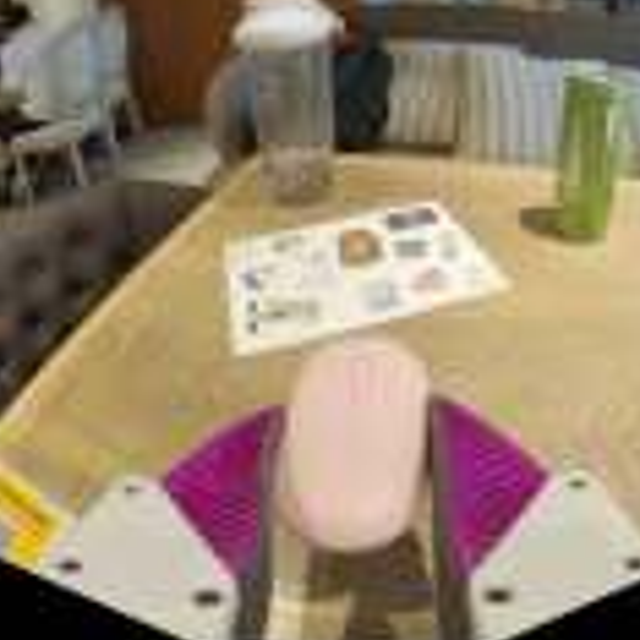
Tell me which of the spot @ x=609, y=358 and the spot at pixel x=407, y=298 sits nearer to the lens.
The spot @ x=609, y=358.
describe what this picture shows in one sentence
A gripper with purple ribbed fingers is around a pink computer mouse over a wooden table, with a sheet of stickers or small pictures, a clear cup with a white lid and a green can further back.
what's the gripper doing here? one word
Grasping
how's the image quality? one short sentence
The image is blurry and low-resolution, but the scene is well lit.
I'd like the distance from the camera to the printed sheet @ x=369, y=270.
Approximately 0.399 meters.
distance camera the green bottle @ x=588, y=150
Approximately 0.334 meters.
